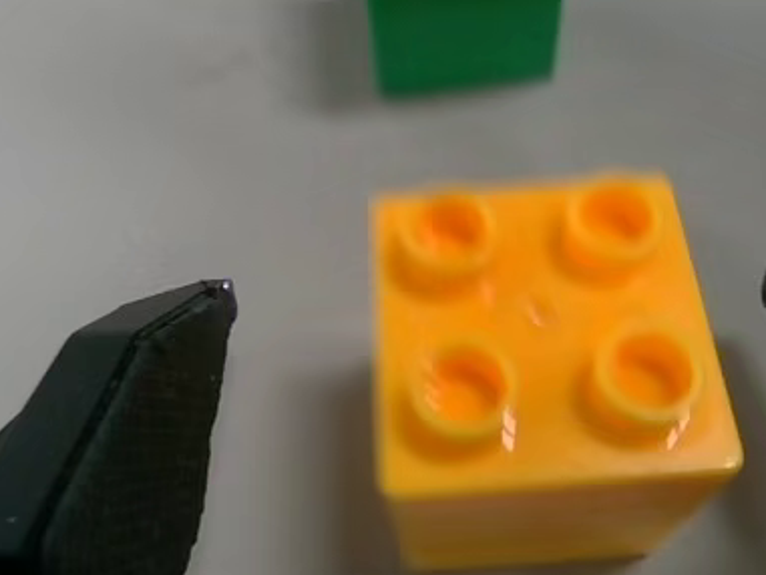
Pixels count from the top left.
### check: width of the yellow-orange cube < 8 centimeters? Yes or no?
yes

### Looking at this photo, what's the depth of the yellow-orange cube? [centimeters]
7.8

